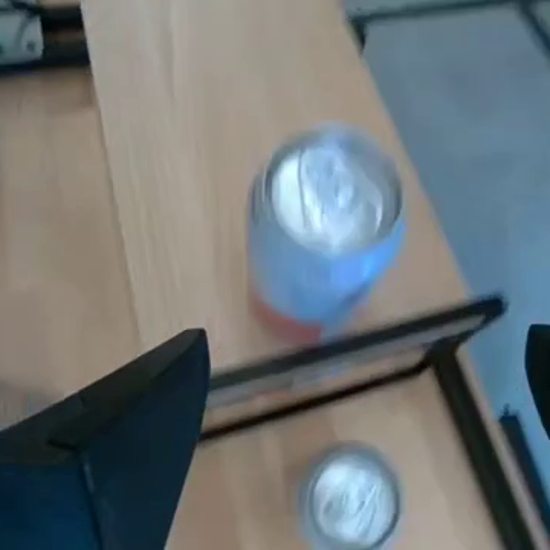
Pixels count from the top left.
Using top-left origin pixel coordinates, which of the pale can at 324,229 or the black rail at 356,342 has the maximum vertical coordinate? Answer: The black rail.
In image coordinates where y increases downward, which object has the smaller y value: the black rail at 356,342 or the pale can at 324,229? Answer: The pale can.
